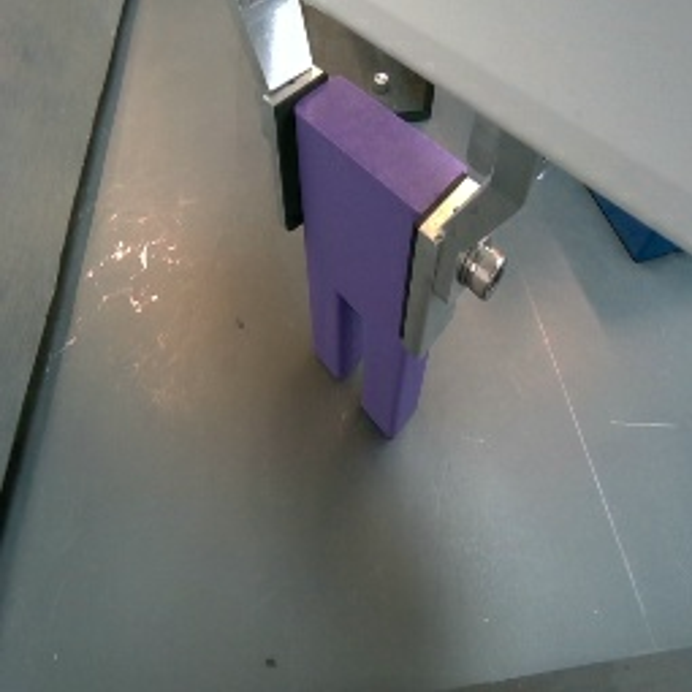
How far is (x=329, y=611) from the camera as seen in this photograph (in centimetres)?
16.1

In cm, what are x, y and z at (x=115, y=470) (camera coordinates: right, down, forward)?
(-10.2, 4.1, 18.4)

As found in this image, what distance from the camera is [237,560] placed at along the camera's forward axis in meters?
0.169

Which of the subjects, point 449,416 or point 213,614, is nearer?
point 213,614

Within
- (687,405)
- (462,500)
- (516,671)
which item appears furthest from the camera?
(687,405)

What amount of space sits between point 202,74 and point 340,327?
0.223 meters

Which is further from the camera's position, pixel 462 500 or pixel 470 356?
pixel 470 356

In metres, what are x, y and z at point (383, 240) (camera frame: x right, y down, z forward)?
(0.011, -0.024, 0.128)

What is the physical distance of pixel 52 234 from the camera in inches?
8.86

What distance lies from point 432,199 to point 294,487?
111 mm

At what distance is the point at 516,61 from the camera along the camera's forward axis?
0.221 feet

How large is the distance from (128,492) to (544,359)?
0.652 ft

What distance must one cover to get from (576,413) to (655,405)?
39 millimetres

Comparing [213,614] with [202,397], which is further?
[202,397]

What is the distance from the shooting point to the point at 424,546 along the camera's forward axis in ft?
0.565

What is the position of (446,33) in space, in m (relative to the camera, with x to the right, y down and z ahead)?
(0.018, -0.041, 0.074)

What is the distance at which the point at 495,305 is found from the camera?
8.85 inches

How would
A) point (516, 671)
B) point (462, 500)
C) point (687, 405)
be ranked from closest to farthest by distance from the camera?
point (516, 671), point (462, 500), point (687, 405)

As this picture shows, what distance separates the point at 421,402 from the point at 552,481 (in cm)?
6.1

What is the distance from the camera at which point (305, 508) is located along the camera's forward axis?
0.585 feet

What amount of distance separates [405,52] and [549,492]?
155 millimetres

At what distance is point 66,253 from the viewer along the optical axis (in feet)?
0.777

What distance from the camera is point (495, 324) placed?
0.219 m
